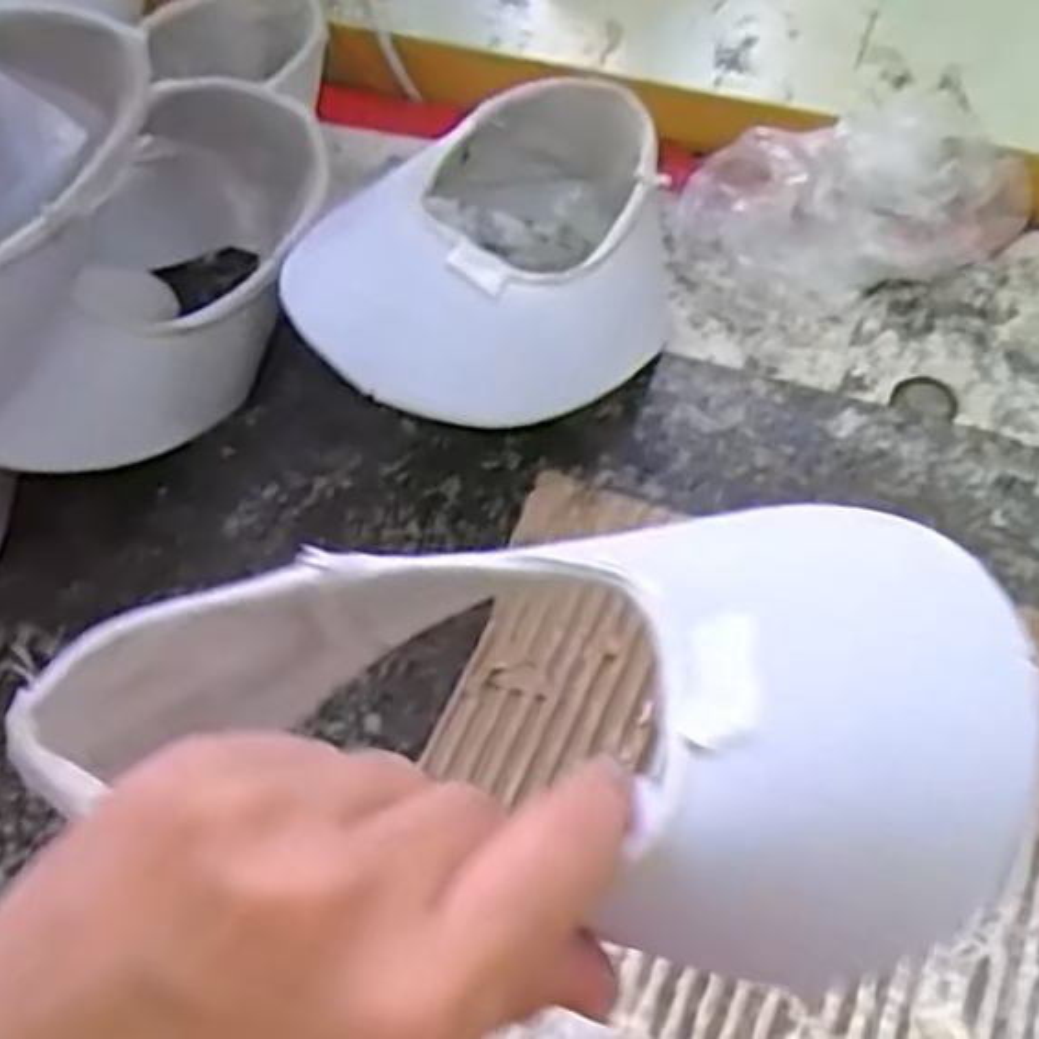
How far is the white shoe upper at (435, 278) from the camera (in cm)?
43.9
